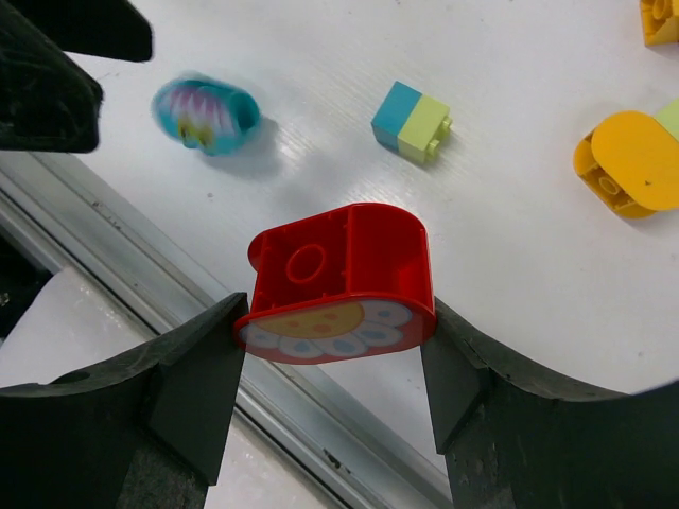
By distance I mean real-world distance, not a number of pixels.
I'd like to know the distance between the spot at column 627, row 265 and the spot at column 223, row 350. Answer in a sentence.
It's about 25.0 cm.
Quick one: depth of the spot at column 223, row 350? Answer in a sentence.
It's 12.0 cm away.
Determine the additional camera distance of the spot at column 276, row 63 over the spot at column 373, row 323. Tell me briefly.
Just about 19.0 cm.
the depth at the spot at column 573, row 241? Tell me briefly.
26.3 cm or so.
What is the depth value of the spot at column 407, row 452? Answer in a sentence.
It's 27.3 cm away.
